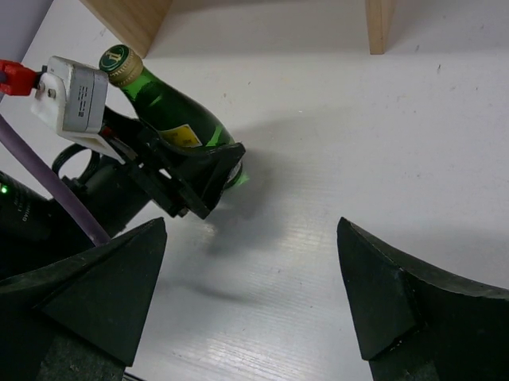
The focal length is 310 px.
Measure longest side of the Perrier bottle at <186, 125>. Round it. 11 cm
